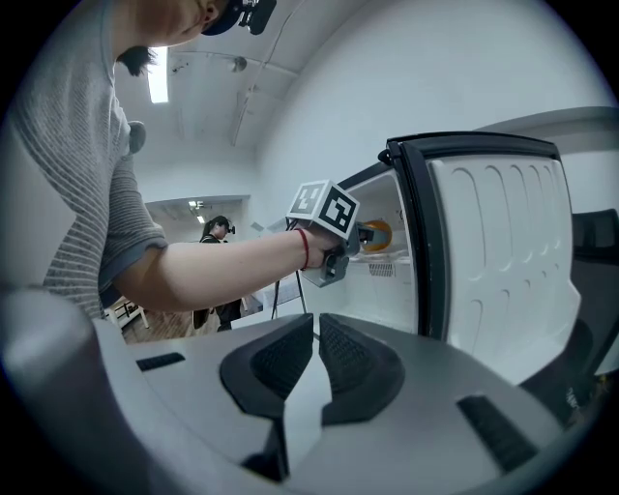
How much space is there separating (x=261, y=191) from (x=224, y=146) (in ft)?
3.80

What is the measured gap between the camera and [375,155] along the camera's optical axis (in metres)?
0.84

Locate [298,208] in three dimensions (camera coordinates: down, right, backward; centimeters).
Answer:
(-5.3, -1.8, -21.0)

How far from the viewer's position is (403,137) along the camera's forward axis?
0.472 ft

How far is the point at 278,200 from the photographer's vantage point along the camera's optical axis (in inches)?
80.03

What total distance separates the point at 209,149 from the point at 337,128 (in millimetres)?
2368

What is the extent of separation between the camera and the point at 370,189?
0.26m

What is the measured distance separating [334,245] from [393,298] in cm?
37.7

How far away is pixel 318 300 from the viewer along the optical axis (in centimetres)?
53.5

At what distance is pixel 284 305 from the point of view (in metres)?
0.95

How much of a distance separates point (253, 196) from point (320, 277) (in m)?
2.64

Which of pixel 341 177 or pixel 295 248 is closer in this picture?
pixel 295 248

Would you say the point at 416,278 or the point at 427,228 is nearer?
the point at 427,228

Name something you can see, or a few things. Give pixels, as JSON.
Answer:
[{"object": "orange", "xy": [378, 246]}]

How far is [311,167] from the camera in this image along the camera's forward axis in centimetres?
135.5

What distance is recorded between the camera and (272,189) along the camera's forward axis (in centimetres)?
213.5

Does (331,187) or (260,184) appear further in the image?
(260,184)

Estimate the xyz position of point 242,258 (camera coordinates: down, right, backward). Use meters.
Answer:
(0.019, -0.088, -0.176)
